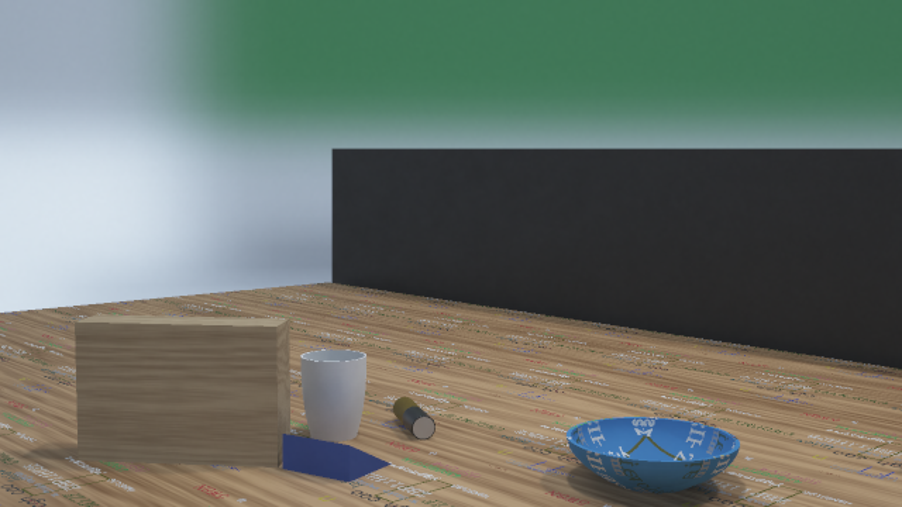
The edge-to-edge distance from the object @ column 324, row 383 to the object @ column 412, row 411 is 3.3 cm.
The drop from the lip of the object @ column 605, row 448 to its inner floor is 2.6 cm.
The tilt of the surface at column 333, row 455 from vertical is 0°.
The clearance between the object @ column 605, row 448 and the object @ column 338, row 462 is 12.2 cm.
